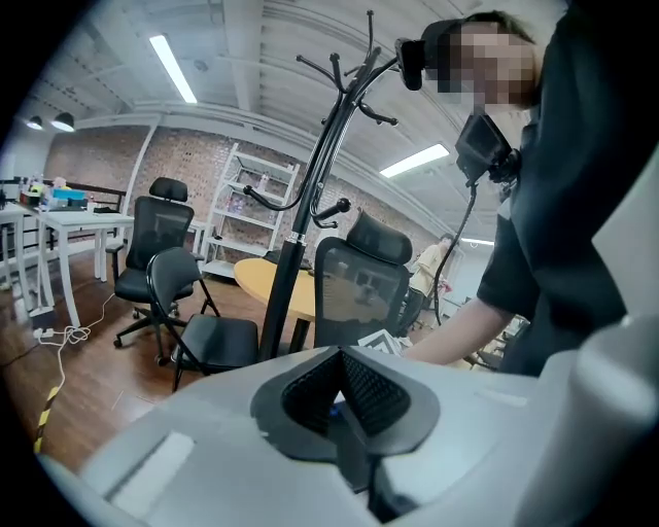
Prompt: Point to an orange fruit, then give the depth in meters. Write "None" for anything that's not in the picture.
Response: None

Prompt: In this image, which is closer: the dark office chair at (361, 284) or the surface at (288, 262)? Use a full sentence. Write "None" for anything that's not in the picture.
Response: Of the dark office chair at (361, 284) and the surface at (288, 262), the shallower in depth is the surface at (288, 262).

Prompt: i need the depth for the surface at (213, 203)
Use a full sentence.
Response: In camera coordinates, the surface at (213, 203) has a depth of 1.65 m.

